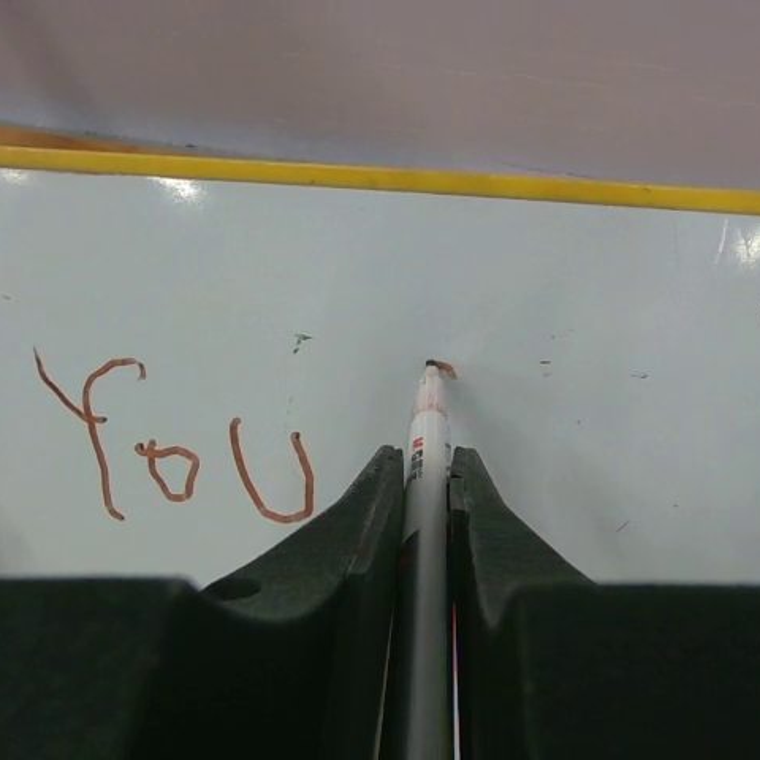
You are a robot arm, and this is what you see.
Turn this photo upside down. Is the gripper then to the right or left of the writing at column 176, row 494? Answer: left
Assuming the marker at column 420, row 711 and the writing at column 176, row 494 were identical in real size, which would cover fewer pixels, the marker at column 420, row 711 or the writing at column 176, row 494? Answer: the writing
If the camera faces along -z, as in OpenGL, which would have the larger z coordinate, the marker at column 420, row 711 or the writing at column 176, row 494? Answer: the marker
